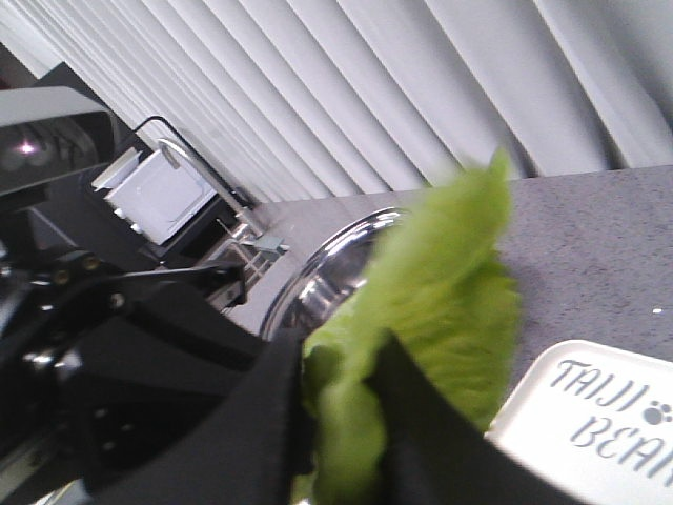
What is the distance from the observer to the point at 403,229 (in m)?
0.11

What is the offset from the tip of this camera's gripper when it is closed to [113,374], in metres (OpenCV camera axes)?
(-0.061, 0.008, 0.025)

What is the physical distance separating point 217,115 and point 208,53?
0.20 m

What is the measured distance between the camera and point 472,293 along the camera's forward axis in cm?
11.9

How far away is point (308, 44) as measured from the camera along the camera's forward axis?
913mm

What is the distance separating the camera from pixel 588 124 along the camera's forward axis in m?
0.62

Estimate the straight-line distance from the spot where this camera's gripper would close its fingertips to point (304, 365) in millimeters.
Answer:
9

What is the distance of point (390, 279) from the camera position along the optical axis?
0.368 feet

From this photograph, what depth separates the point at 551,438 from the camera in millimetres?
424

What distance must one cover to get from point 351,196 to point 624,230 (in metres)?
0.75

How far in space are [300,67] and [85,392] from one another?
0.90 metres

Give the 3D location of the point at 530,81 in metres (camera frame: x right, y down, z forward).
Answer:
(0.232, -0.184, 0.622)

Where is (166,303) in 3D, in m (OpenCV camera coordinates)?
(-0.057, 0.023, 0.176)

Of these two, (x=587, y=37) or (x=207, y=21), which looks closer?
(x=587, y=37)

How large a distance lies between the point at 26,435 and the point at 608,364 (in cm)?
43.1

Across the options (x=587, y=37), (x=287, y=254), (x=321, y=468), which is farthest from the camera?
(x=287, y=254)

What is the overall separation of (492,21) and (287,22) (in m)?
0.42

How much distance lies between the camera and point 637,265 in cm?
51.4

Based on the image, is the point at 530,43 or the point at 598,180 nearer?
the point at 530,43

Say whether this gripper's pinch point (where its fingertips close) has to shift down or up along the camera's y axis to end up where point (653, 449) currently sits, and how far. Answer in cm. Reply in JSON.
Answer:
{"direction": "down", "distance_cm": 11.9}

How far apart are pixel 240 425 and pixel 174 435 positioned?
0.10 m

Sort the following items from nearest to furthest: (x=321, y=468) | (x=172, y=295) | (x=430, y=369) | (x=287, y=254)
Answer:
(x=321, y=468)
(x=430, y=369)
(x=172, y=295)
(x=287, y=254)

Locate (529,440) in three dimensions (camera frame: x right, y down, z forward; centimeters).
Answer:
(16.1, 16.9, 43.5)

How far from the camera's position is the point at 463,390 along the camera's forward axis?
123 millimetres

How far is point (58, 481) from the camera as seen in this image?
163 millimetres

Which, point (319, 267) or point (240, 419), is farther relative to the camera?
point (319, 267)

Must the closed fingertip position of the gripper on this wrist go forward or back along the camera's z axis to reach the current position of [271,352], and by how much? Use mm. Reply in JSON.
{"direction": "back", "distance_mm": 19}
